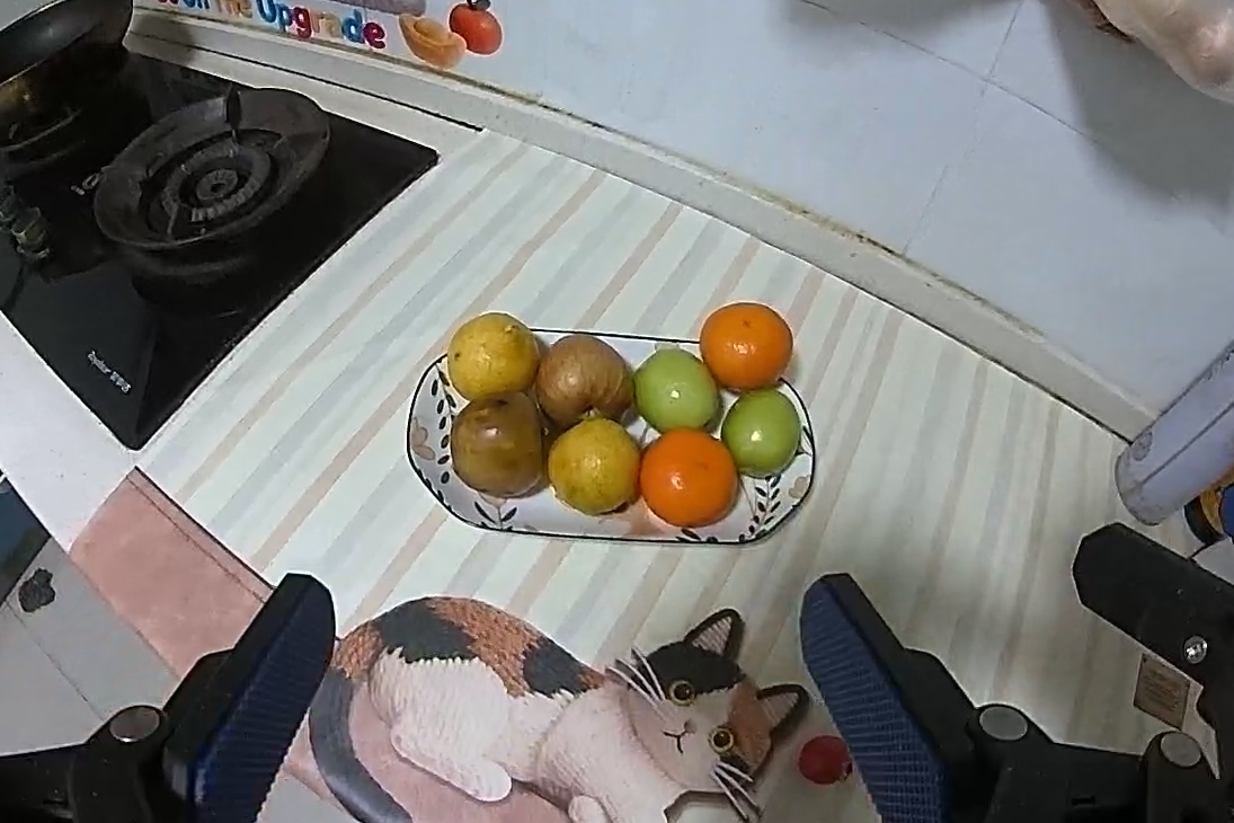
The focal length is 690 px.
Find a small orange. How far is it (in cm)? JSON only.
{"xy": [743, 339], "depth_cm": 45.1}
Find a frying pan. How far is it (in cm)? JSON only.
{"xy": [24, 74], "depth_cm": 54.6}
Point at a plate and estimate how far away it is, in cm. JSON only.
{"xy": [769, 497], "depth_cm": 45.3}
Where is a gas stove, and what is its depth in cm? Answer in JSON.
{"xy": [142, 227], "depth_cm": 56.0}
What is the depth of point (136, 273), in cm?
55.9
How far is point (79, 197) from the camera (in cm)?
62.4
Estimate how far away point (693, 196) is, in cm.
61.7
